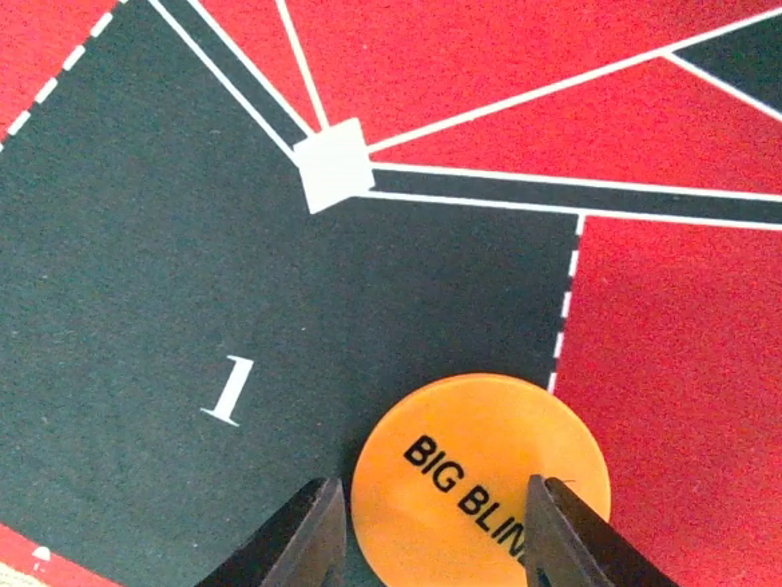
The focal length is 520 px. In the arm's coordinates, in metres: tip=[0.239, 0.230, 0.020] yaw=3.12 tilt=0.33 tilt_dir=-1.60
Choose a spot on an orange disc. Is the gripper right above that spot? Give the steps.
Orange disc: pixel (441, 494)
Going straight down, the gripper lands at: (433, 504)
Offset right in the image: about 0.002 m
Offset up in the image: about 0.001 m
Image right, in the arm's axes = (cos(yaw), sin(yaw)) = (cos(3.12), sin(3.12)) = (-1.000, 0.022)
Image up, in the arm's axes = (-sin(yaw), cos(yaw)) = (-0.022, -1.000)
Move = offset right * image right + offset up * image up = 0.002 * (-1.000, 0.022) + 0.001 * (-0.022, -1.000) = (-0.002, -0.001) m
Target = tip + move = (0.239, 0.230) + (-0.002, -0.001) = (0.237, 0.229) m
Length of the move = sqrt((-0.002)^2 + (-0.001)^2) = 0.002 m
Lined up (within 0.02 m)? 0.002 < 0.02, so yes
